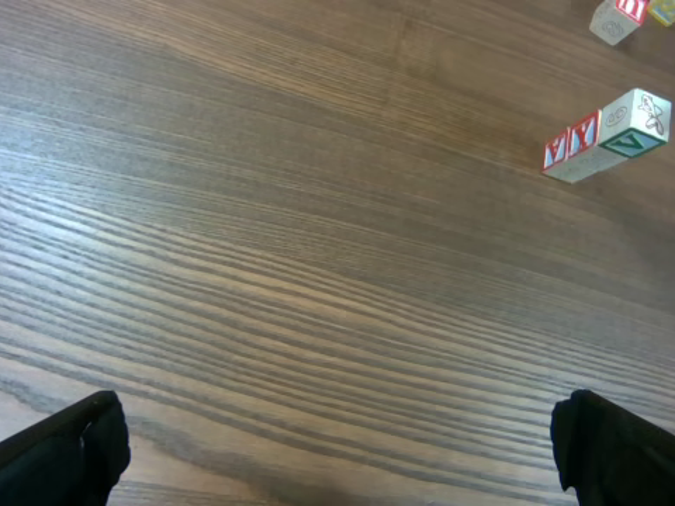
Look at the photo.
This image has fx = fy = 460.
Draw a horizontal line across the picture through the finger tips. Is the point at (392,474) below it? yes
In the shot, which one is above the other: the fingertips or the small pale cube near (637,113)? the small pale cube near (637,113)
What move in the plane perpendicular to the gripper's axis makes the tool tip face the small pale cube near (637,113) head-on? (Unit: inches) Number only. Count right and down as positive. [+7.4, -1.0]
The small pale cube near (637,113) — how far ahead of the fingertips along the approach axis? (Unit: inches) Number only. 9.1
